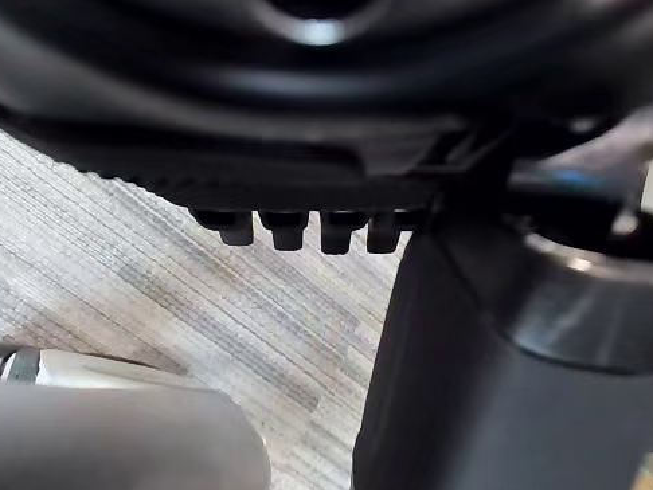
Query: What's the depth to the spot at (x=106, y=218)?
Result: 46.6 centimeters
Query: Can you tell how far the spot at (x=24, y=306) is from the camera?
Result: 40.8 centimeters
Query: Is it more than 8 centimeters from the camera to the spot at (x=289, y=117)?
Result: No
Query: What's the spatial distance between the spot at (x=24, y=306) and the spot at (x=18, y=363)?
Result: 6.5 centimeters
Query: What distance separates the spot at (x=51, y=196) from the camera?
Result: 44.8 centimeters
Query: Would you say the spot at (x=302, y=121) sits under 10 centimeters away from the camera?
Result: Yes
